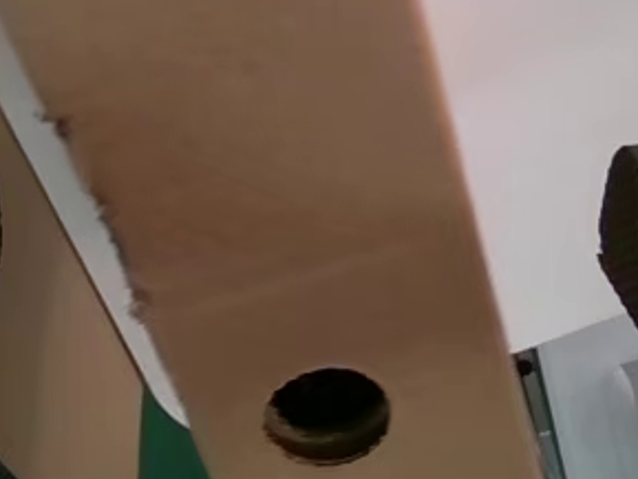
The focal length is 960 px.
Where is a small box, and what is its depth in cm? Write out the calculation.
Location: (257, 137)
Edge pixels: (105, 216), (453, 125)
Size in pixels = sqrt((453 - 105)**2 + (216 - 125)**2) = 360 px
Real size ~ 4.8 cm
Distance = focal length * real size / size in pixels = 960 * 4.8 / 360 = 12.8 cm
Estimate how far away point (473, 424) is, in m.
0.151
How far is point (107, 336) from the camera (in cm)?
41.3
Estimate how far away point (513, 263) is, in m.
0.434
